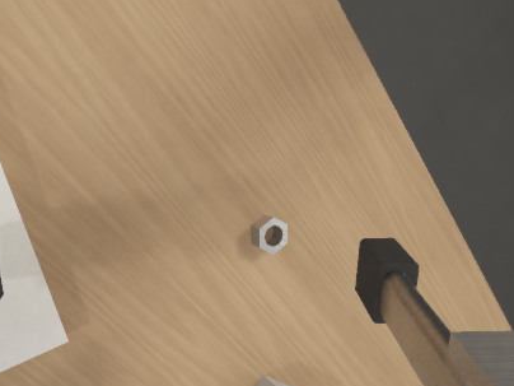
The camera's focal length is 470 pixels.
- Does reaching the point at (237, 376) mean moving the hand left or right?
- Right, as far as I can tell.
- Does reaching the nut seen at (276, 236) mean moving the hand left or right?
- Right, as far as I can tell.
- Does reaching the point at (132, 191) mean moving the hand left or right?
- Left, as far as I can tell.
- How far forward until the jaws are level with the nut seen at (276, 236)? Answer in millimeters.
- 59 mm more.
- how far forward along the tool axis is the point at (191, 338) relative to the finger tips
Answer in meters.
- 0.040 m along the approach axis.
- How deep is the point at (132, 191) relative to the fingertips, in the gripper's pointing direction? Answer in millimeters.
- Still 40 mm.
